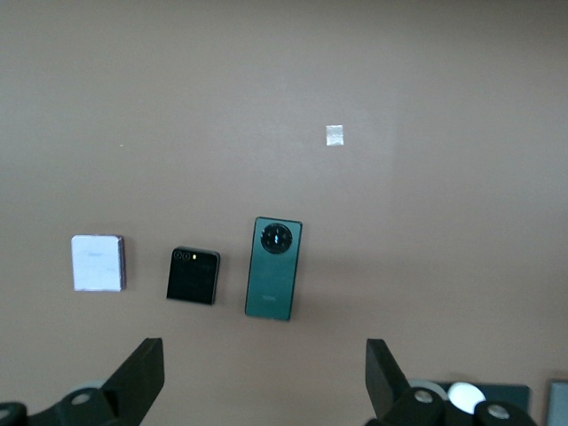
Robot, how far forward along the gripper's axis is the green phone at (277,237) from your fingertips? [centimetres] 35.8 cm.
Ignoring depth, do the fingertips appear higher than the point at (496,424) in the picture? Yes.
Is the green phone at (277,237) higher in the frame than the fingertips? Yes.
